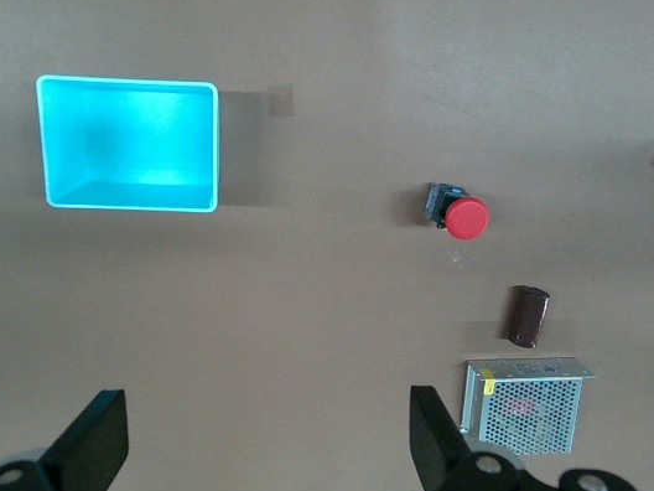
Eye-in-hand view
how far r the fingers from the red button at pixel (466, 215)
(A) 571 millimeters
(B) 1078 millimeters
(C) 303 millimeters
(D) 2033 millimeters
C
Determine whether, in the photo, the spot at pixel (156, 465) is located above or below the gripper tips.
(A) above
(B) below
B
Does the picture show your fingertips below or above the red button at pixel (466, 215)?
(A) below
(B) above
A
